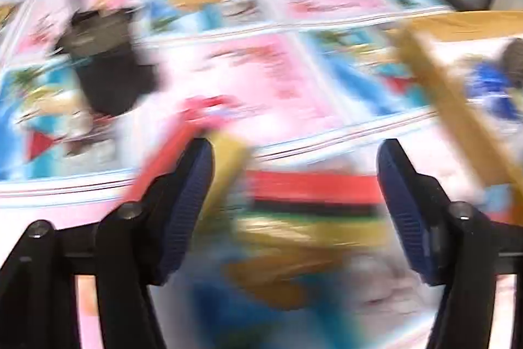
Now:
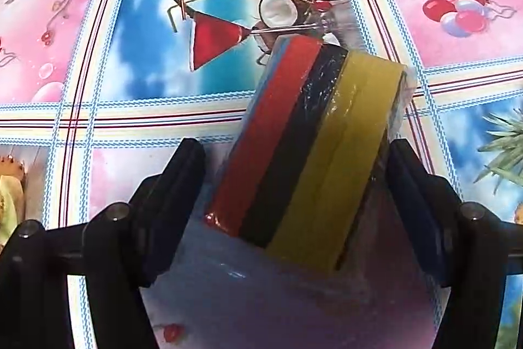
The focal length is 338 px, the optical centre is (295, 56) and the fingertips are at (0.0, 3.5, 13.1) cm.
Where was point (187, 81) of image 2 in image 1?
[22, 170]
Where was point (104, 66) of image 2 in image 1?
out of view
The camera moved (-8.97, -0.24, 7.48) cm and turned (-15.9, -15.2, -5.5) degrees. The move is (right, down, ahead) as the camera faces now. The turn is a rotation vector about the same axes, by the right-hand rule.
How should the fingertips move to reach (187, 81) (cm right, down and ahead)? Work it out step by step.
Match in image 1: (22, 170)
Lens distortion: too large to triangulate
Depth by eye ≈ 14.3 cm
Right of the camera ≈ -4.8 cm
Down from the camera ≈ 1.1 cm
Offset = (right, down, depth) - fingertips = (-4.8, 1.1, 14.3) - (0.0, 3.5, 13.1) = (-4.8, -2.4, 1.2) cm
Between the fingers? no
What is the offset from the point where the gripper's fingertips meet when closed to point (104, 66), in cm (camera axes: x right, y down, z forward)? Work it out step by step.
Match in image 1: out of view, so can't triangulate
Depth by eye ≈ 14.6 cm
Right of the camera ≈ -9.3 cm
Down from the camera ≈ 0.5 cm
Offset = (right, down, depth) - fingertips = (-9.3, 0.5, 14.6) - (0.0, 3.5, 13.1) = (-9.3, -3.0, 1.5) cm
Between the fingers? no
